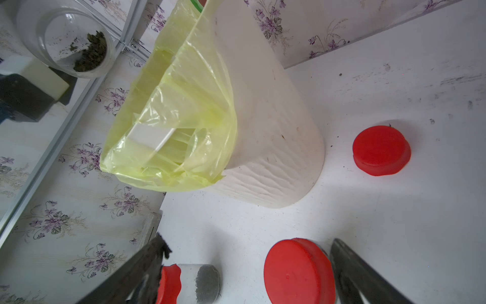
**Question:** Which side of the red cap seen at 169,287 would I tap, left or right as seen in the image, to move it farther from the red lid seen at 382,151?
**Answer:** right

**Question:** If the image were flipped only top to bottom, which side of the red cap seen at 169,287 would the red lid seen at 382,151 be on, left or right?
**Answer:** right

